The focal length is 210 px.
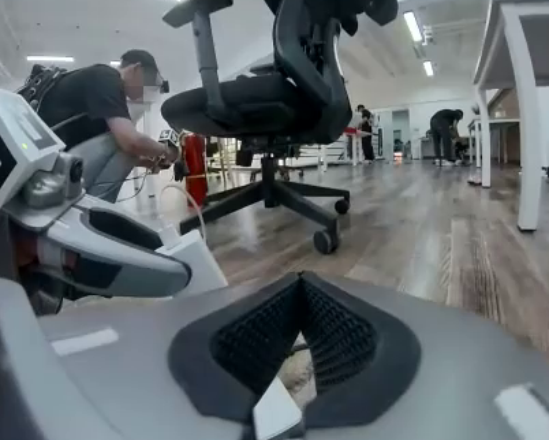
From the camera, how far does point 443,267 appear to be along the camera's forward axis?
0.37 meters

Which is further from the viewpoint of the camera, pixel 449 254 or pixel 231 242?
pixel 231 242

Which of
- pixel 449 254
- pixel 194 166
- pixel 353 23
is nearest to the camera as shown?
pixel 449 254

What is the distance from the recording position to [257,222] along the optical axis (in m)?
0.84

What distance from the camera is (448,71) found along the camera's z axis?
2969 mm

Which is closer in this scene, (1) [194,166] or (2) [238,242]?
(2) [238,242]

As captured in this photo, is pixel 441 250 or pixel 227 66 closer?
pixel 441 250

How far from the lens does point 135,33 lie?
3180mm

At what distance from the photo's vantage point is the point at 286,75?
15.99 inches

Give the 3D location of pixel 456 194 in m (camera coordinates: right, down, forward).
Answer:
(1.031, -0.094, 0.902)

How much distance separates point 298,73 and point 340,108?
16.3cm

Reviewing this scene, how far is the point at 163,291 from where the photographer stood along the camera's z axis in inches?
5.56

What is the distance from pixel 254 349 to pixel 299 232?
605mm

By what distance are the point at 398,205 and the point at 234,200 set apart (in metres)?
0.74

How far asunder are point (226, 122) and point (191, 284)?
1.642 ft

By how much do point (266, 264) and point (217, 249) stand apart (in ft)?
0.60

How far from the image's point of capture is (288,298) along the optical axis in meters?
0.11

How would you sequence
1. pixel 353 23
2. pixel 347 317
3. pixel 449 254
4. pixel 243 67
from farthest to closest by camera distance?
1. pixel 243 67
2. pixel 353 23
3. pixel 449 254
4. pixel 347 317

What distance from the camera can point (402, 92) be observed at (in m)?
3.88

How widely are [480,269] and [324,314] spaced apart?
1.518 feet

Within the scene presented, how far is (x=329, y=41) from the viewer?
0.45 metres

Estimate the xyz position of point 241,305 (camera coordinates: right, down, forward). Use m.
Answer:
(-0.014, 0.035, 0.085)

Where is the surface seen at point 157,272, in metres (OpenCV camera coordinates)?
(-0.079, 0.038, 0.136)
